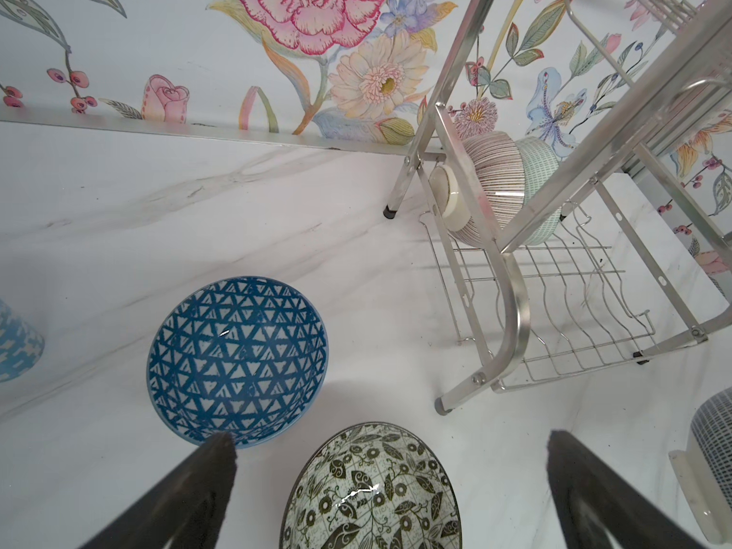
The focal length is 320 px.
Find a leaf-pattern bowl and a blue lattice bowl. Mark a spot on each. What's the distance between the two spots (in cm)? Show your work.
Leaf-pattern bowl: pixel (372, 502), depth ~ 24.9 cm
Blue lattice bowl: pixel (238, 356), depth ~ 27.2 cm
Difference across the image ~ 15.2 cm
Depth difference = 27.2 - 24.9 = 2.3 cm
Straight-line distance = sqrt(difference across the image**2 + depth difference**2) = sqrt(15.2**2 + 2.3**2) = 15.4 cm
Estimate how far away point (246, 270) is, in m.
0.323
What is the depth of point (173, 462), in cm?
23.2
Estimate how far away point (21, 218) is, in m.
0.281
